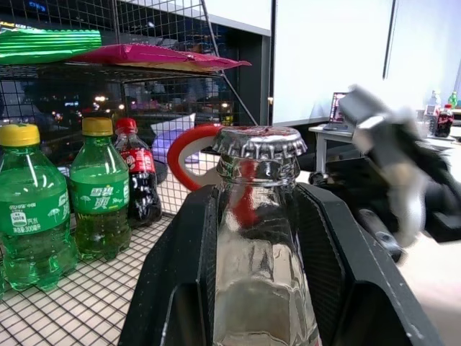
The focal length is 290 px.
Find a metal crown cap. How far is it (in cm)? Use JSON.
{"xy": [252, 142], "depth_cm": 8.7}
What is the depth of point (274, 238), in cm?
9.0
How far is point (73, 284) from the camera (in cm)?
28.9
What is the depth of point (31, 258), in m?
0.265
